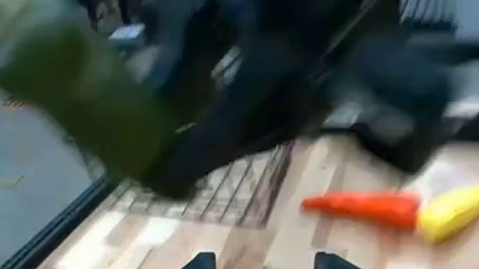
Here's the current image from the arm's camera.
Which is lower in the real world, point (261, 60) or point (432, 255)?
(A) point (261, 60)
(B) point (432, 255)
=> (B) point (432, 255)
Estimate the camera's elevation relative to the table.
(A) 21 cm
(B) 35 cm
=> (B) 35 cm
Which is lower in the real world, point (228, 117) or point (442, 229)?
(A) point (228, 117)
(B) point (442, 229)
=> (B) point (442, 229)
